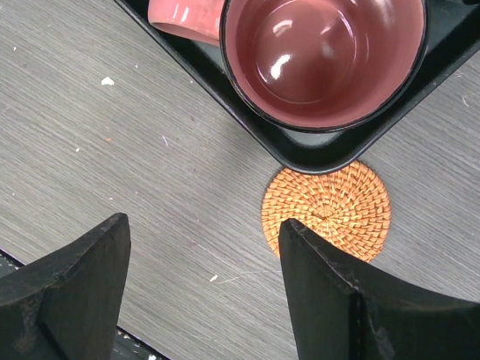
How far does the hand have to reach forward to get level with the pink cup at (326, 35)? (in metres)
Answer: 0.163 metres
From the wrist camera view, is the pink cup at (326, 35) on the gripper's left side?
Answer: No
